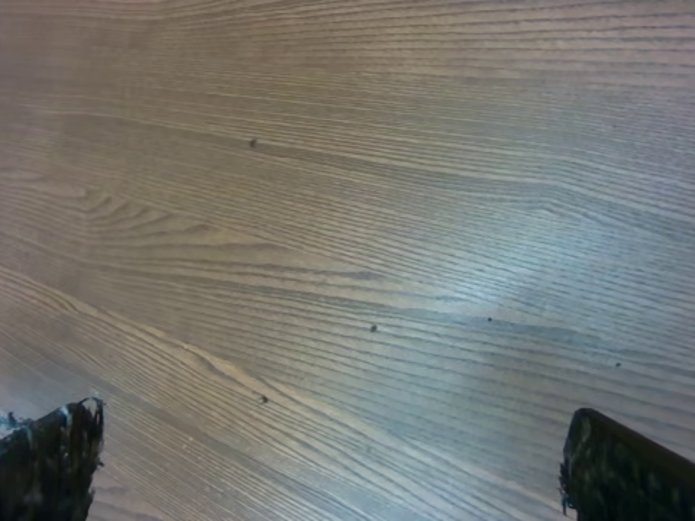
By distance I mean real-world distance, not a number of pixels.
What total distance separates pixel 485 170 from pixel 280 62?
0.231 meters

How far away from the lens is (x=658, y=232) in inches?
12.93

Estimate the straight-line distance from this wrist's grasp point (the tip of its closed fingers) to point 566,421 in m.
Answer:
0.300

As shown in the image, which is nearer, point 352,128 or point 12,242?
point 352,128

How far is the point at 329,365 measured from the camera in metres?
0.406

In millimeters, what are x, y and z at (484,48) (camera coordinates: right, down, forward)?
(113, -175, 387)

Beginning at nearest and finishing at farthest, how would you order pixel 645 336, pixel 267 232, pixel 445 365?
1. pixel 645 336
2. pixel 445 365
3. pixel 267 232

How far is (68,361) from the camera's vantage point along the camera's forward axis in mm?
521

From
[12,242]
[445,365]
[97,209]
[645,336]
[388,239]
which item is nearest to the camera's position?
[645,336]

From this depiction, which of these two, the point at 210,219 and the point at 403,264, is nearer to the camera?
the point at 403,264

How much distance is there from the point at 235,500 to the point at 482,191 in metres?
0.349

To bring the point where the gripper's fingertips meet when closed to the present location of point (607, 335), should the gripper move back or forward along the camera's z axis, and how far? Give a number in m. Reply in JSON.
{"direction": "forward", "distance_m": 0.238}

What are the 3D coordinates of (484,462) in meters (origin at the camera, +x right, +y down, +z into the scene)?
(0.103, 0.152, 0.354)

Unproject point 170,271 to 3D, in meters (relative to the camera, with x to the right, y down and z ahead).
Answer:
(-0.183, 0.011, 0.481)

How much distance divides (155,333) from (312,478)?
0.215 metres

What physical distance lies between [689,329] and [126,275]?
0.505 m

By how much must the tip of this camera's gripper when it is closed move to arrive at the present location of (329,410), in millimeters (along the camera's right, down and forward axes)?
(-14, 94, 307)

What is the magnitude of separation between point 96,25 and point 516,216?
54.6cm

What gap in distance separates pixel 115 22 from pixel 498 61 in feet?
1.491

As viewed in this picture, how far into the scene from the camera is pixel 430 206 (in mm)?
389

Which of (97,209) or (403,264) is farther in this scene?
(97,209)

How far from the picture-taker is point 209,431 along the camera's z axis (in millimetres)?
444

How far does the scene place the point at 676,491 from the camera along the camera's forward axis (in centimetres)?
6.8

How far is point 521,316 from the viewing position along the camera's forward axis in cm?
35.5

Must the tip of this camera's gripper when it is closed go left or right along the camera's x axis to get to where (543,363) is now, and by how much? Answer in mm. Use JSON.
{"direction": "right", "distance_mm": 145}

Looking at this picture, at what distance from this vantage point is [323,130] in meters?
0.433

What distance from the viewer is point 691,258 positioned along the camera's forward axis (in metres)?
0.320
